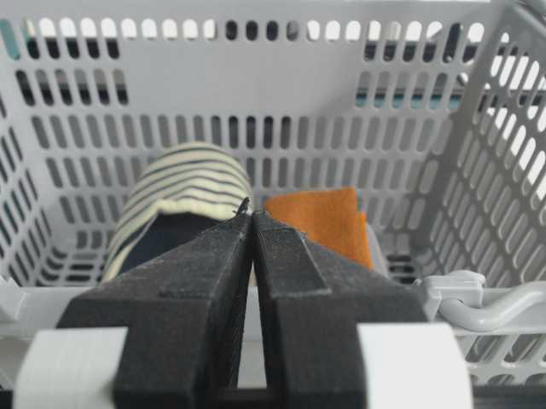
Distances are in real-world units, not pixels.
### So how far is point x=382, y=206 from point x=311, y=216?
13.4 cm.

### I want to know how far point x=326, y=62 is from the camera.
42.4 cm.

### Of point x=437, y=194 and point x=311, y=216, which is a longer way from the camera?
Point x=437, y=194.

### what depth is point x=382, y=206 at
53.4 cm.

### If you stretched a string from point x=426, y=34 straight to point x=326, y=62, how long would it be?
7.8 cm.

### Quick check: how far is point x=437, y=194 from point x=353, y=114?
13.4 cm.

